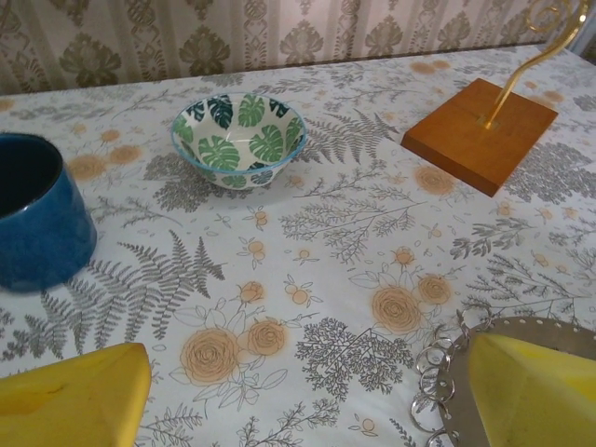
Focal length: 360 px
Which horizontal direction in the frame leads the mug at (48, 235) to the round metal plate at (570, 339)? -> right
Considering only the image's vertical axis, to reach the round metal plate at (570, 339), which way does the mug at (48, 235) need to move? -> down
